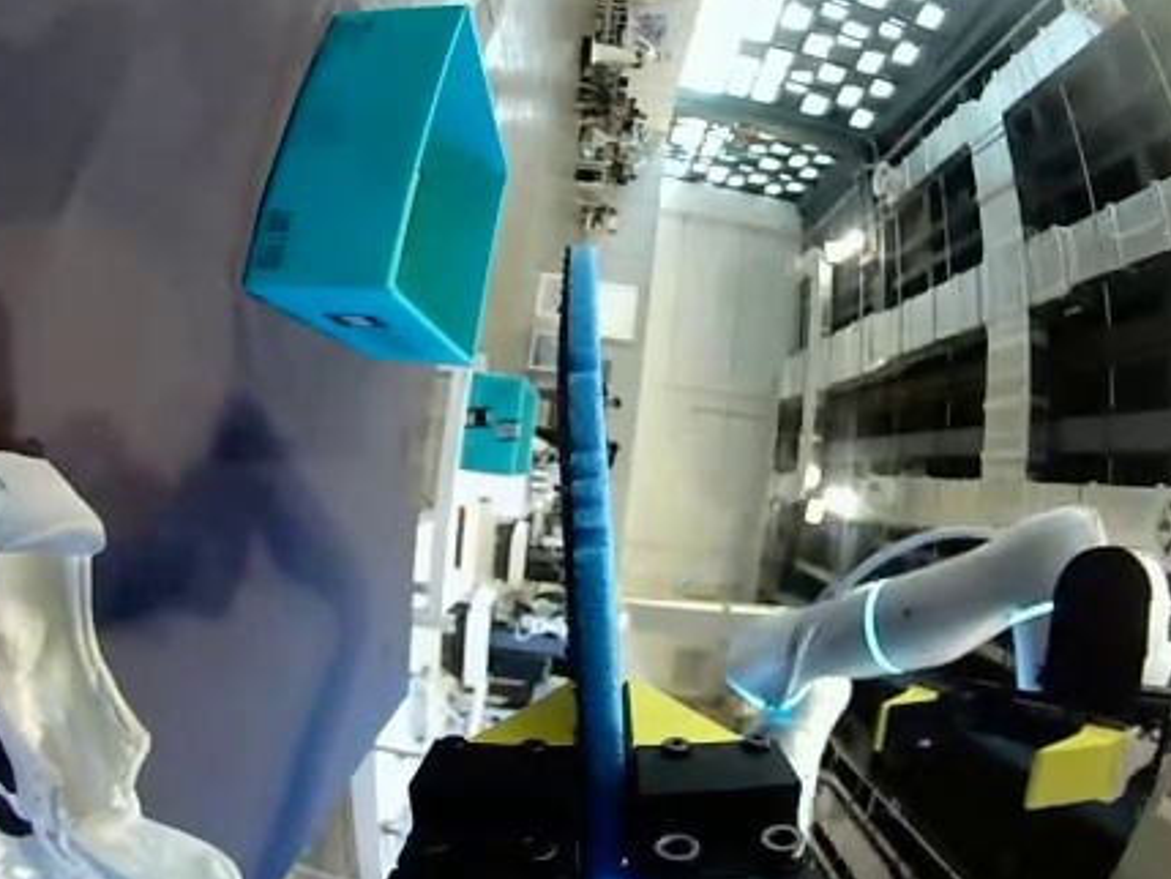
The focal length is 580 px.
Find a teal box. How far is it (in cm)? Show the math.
Position in the image: (503, 399)
Edges: (494, 474), (508, 374)
Size in the image = sqrt((508 - 494)^2 + (474 - 374)^2) = 101 px
Physical size ≈ 28.8 cm
Depth = focal length * physical size / size in the image = 580 * 28.8 / 101 = 165.4 cm
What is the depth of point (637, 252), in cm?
727.0
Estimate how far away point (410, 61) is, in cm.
39.2
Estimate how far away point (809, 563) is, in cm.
696.7
